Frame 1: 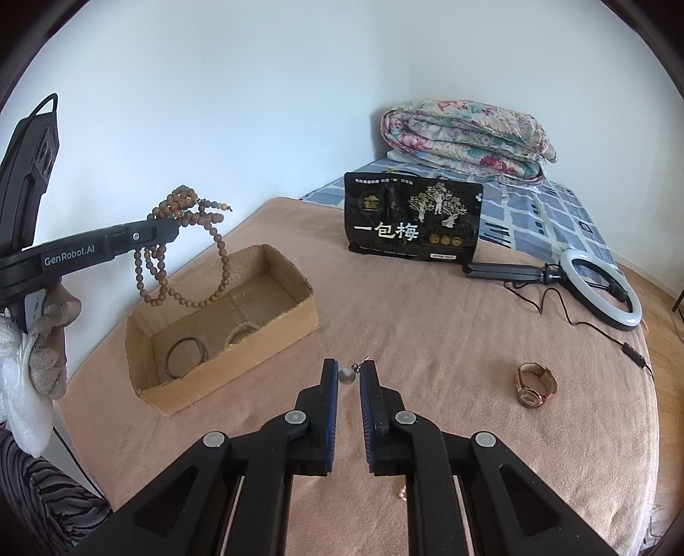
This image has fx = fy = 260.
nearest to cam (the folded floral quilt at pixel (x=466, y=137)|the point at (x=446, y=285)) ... The point at (x=446, y=285)
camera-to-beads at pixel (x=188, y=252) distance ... 508 mm
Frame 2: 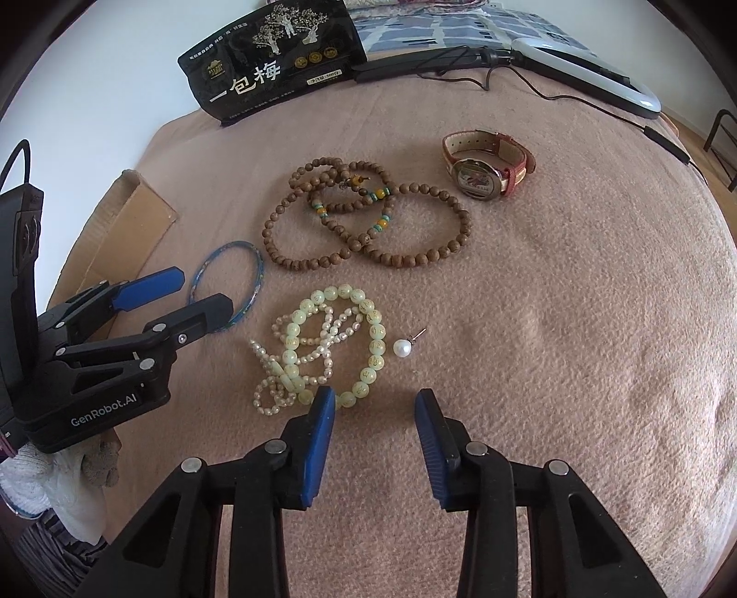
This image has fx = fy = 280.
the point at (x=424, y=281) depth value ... 144 mm
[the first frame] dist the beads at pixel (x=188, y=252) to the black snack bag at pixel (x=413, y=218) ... 473 mm
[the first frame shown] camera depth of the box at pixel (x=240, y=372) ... 296 mm
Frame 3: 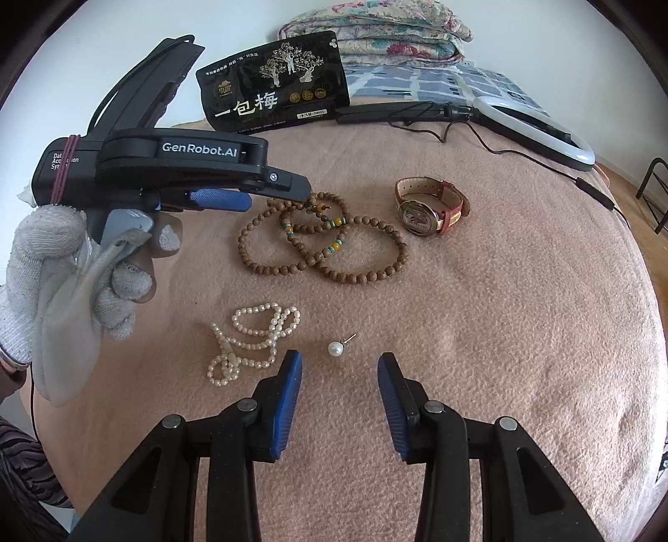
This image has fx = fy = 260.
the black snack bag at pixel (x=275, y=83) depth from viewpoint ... 290 mm
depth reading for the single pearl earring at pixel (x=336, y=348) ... 142 mm
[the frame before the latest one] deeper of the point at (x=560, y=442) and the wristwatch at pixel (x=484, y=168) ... The wristwatch at pixel (x=484, y=168)
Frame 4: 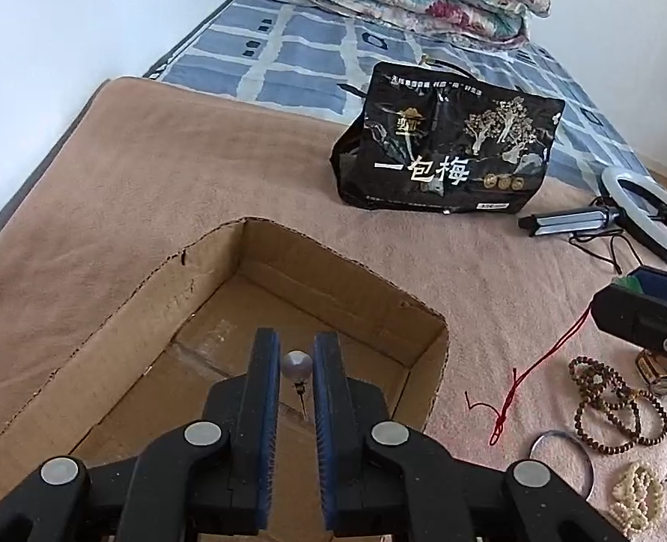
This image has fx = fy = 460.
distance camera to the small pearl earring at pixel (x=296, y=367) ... 130 mm
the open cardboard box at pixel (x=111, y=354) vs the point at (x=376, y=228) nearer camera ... The open cardboard box at pixel (x=111, y=354)
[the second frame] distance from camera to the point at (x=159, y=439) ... 151 mm
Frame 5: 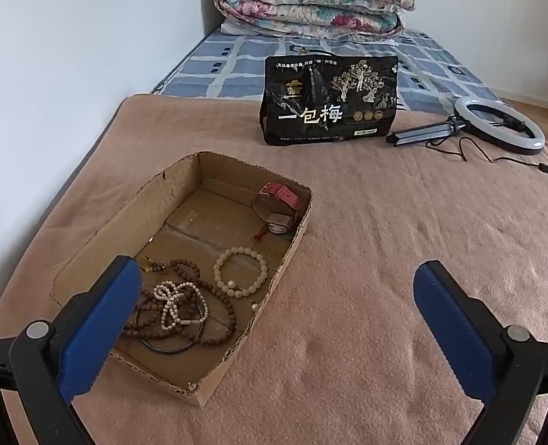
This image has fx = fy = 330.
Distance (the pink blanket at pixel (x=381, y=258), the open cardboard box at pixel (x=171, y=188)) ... 267 mm
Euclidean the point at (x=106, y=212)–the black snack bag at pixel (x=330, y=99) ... 384 mm
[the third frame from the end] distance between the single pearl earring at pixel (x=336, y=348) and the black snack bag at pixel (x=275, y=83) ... 389 mm
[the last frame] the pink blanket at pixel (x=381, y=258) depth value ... 381 mm
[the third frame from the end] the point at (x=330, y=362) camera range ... 143 mm
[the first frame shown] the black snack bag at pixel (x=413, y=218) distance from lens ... 423 mm
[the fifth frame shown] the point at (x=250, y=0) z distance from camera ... 970 mm
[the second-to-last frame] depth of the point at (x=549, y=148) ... 470 mm
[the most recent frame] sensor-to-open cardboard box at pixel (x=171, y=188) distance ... 394 mm
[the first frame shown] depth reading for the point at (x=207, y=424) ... 252 mm
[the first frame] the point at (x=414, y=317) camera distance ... 358 mm
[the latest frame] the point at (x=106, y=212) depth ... 407 mm
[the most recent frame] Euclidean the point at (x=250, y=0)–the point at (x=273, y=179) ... 928 mm
